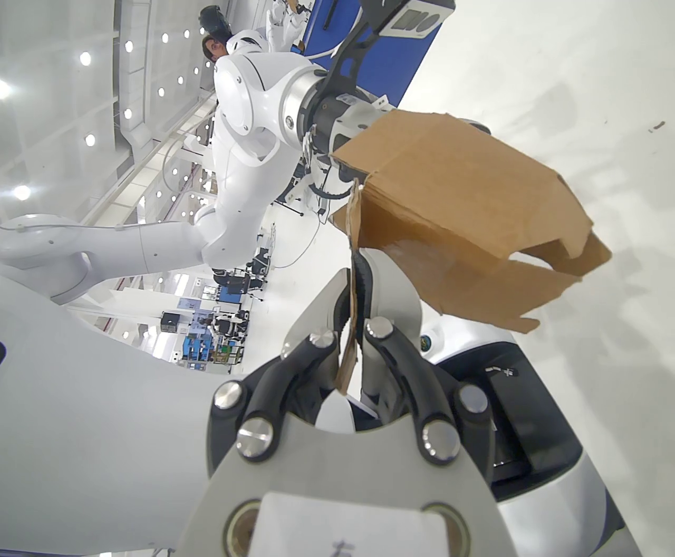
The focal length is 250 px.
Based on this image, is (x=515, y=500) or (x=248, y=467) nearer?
(x=248, y=467)

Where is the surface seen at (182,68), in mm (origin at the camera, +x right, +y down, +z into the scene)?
(-3623, -4263, 5195)

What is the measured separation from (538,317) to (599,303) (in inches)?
1.90

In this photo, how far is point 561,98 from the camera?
0.848ft

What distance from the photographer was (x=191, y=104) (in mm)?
5790

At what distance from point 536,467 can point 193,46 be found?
314.25 inches

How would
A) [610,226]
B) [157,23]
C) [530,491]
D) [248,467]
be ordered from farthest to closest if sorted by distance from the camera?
[157,23] → [530,491] → [610,226] → [248,467]

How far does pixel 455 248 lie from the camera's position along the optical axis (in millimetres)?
128

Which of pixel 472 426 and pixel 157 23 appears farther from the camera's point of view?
pixel 157 23

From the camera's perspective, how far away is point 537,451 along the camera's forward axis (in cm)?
46.6

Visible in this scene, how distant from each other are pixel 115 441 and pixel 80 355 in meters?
0.107

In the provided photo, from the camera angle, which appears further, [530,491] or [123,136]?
[123,136]

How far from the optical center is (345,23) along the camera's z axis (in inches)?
41.27

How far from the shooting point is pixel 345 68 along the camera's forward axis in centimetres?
21.4

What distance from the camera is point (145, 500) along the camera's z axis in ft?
0.719

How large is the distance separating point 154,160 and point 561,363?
7.032m

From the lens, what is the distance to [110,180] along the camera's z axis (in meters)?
4.602

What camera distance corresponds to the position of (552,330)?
0.734ft

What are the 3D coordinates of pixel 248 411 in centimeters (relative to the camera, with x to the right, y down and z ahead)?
(-2.5, 3.8, 6.4)

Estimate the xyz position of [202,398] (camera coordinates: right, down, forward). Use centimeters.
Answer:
(-19.0, 17.8, 31.9)

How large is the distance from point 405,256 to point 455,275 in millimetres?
28

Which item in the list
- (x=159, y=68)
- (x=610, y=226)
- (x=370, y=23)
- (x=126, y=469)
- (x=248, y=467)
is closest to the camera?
(x=248, y=467)

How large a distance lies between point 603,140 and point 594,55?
4.01 inches
